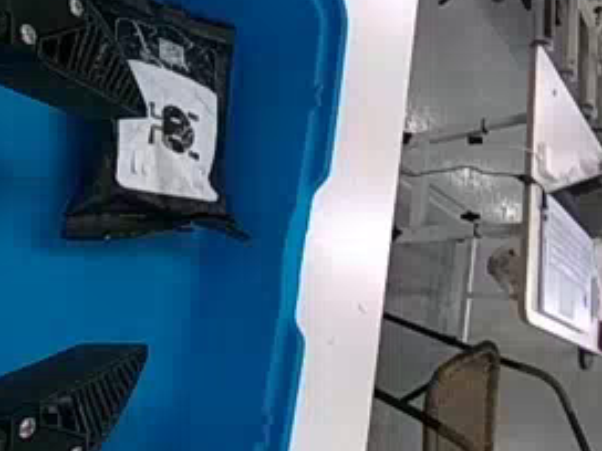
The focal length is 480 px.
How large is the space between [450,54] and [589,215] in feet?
4.792

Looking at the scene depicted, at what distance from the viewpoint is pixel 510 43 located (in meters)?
2.833

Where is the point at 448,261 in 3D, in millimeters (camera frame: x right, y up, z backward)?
(661, -164, -2139)

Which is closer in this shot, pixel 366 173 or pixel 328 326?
pixel 328 326

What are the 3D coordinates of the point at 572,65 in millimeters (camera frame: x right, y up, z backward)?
(2052, 1216, -3569)

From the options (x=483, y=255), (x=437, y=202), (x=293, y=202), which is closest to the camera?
(x=293, y=202)

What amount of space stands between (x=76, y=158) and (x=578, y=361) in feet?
14.373

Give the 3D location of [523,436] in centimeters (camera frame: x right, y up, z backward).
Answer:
(137.4, -130.7, -290.9)

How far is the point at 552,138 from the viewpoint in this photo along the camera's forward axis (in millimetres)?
1031

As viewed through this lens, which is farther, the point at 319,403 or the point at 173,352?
the point at 319,403

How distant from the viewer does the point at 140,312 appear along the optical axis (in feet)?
0.881

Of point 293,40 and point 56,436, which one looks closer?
point 56,436

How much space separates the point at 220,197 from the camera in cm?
25.2

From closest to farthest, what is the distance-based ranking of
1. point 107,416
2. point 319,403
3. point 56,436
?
point 56,436 → point 107,416 → point 319,403

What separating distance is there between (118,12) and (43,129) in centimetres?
6.9

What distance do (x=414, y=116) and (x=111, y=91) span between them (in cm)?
200.7

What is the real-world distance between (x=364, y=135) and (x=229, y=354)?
0.806ft

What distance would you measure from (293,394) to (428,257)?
6.133 ft

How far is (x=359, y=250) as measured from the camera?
417 millimetres

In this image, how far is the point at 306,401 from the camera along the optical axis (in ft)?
1.193

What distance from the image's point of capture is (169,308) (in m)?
0.280

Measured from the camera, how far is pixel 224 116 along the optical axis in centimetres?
27.1

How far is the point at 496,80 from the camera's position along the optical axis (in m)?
2.668
